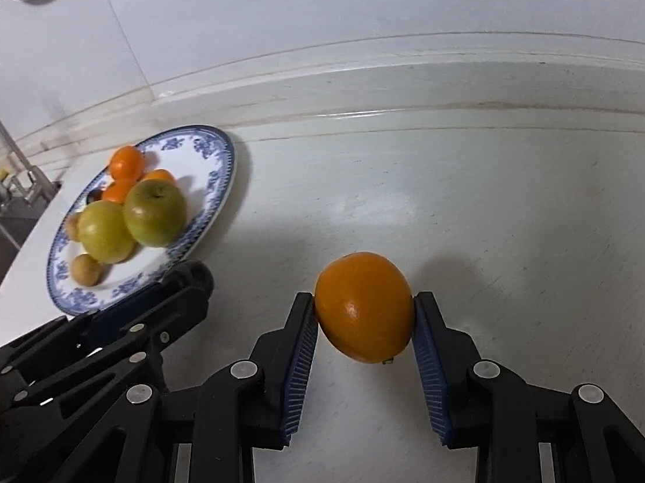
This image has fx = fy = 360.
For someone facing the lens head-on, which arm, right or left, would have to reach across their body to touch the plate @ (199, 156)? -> left
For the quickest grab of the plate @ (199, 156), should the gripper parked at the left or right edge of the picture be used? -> left
